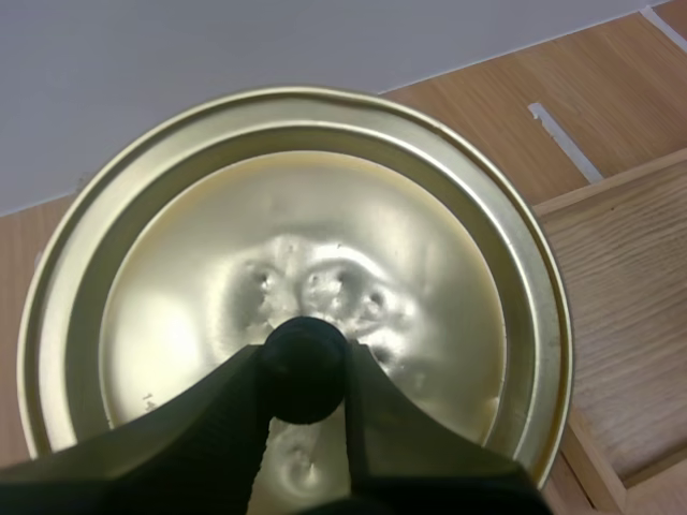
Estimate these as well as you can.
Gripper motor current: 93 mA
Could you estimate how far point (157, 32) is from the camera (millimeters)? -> 224mm.
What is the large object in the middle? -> A round gold metal lid
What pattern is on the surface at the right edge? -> It has a brown wood-grain pattern.
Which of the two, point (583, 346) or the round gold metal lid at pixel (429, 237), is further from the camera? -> Point (583, 346).
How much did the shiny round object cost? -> I can't tell its price from the photo.
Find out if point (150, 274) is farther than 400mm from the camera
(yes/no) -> No.
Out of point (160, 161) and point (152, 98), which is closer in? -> Point (160, 161).
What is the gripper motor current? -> 93 mA
